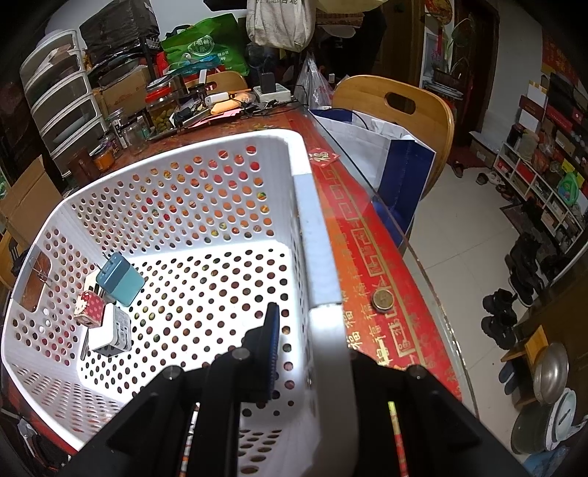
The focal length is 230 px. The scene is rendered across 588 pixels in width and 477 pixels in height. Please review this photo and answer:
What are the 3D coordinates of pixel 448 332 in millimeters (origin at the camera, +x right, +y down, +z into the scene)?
(155, 79, 174)

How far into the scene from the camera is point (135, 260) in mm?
243

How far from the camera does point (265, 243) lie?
0.24 m

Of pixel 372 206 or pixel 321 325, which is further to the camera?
pixel 372 206

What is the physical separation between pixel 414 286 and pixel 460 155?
255.0 centimetres

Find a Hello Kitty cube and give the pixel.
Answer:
(89,308)

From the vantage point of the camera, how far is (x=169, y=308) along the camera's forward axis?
0.20 metres

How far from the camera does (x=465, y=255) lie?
1111 millimetres

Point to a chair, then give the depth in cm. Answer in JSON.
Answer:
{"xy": [397, 110], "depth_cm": 47.6}

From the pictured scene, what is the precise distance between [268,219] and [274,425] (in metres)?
0.19

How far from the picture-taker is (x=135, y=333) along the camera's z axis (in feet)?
0.61

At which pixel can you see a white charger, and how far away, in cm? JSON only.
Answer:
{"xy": [110, 332], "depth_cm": 15.5}

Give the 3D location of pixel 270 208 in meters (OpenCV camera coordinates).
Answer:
(-0.020, -0.041, 0.207)

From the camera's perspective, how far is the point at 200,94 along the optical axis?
567 millimetres

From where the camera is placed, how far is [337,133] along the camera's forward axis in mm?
469

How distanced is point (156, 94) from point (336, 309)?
0.73m

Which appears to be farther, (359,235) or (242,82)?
(242,82)

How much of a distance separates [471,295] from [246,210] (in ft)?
4.32

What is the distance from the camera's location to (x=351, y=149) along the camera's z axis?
47.8cm

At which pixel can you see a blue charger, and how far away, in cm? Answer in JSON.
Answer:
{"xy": [119, 275], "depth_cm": 18.7}

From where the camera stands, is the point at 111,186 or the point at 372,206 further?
the point at 372,206

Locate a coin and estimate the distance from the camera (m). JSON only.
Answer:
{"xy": [383, 299], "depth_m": 0.200}
